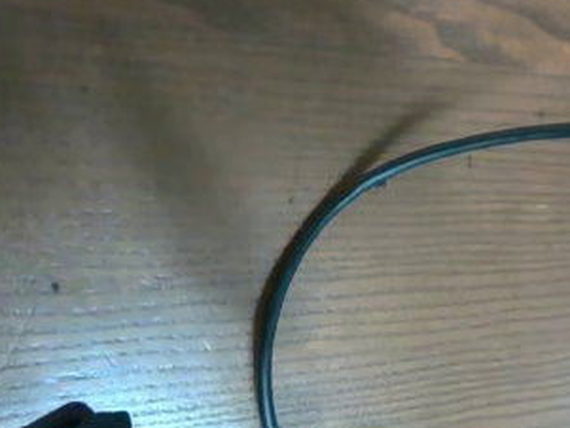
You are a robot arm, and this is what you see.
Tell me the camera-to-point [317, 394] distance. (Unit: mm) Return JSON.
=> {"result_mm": 200}
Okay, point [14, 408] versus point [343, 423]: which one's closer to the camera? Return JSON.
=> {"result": "point [14, 408]"}
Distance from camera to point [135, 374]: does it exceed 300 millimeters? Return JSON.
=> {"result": false}
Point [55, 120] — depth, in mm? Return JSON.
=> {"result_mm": 174}
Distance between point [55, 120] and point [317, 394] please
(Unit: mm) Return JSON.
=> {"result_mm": 111}
